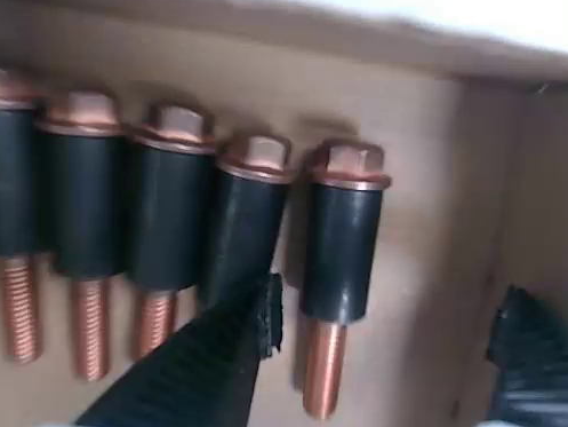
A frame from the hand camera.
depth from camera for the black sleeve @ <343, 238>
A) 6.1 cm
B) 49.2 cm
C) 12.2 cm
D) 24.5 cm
C
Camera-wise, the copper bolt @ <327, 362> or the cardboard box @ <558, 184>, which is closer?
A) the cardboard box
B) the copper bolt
A
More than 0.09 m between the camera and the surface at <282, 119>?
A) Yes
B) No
A
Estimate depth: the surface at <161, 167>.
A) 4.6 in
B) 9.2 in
A
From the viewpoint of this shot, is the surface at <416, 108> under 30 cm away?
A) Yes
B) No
A
